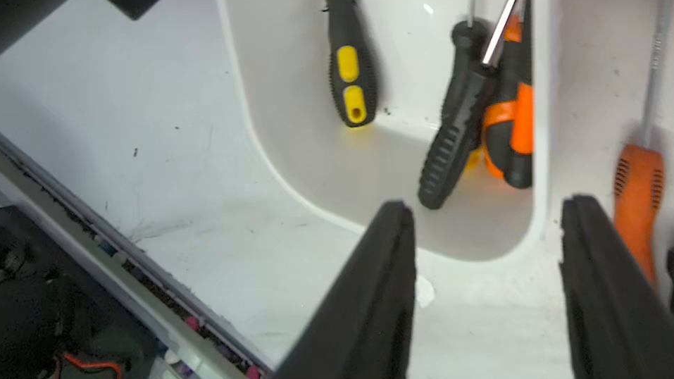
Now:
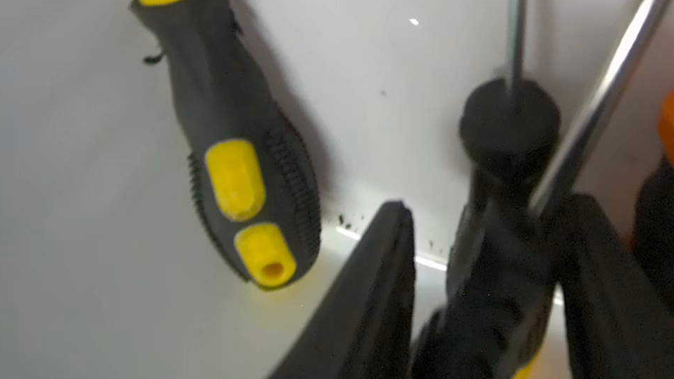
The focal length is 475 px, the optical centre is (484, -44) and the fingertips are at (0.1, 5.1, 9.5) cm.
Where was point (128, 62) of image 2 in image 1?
[308, 16]
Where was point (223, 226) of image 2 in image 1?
[340, 85]
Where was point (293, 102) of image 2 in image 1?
[371, 41]
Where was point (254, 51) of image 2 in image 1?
[359, 15]
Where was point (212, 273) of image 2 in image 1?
[329, 118]
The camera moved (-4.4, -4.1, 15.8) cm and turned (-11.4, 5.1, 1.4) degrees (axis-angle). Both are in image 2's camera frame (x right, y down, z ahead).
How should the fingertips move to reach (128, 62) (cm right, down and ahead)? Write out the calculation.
Same point in image 1: (308, 16)
Lens distortion: small
Without the rotation = (308, 16) rotated by (11.4, -5.1, -1.4) degrees = (260, -74)
Shift in y = -74 − 62 = -136 px
Pixels from centre = -74 − (-44) = -30 px
Depth = (focal length × move down − pixels from centre × move ahead) / shift = (475 × (-4.1) − (-30) × 15.8) / (-136) = (-1947.5 − (-474)) / (-136) = -1473.5 / (-136) = 10.8 cm
Right of the camera = (x − centre x) × depth / focal length = (128 − 484) × 10.8 / 475 = -8.1 cm
Down from the camera = (y − centre y) × depth / focal length = (62 − (-44)) × 10.8 / 475 = 2.4 cm
Offset = (right, down, depth) − fingertips = (-8.1, 2.4, 10.8) − (0.1, 5.1, 9.5) = (-8.2, -2.7, 1.3) cm
Would closing now pinch that exact spot? no
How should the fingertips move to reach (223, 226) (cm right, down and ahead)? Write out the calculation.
Same point in image 1: (340, 85)
Lens distortion: small
Without the rotation = (340, 85) rotated by (11.4, -5.1, -1.4) degrees = (300, -6)
Shift in y = -6 − 226 = -232 px
Pixels from centre = -6 − (-44) = 38 px
Depth = (focal length × move down − pixels from centre × move ahead) / shift = (475 × (-4.1) − 38 × 15.8) / (-232) = (-1947.5 − 600.4) / (-232) = -2547.9 / (-232) = 11.0 cm
Right of the camera ≈ -6.1 cm
Down from the camera ≈ 5.8 cm
Offset = (right, down, depth) − fingertips = (-6.1, 5.8, 11.0) − (0.1, 5.1, 9.5) = (-6.2, 0.7, 1.5) cm
Would closing now pinch that exact spot? no
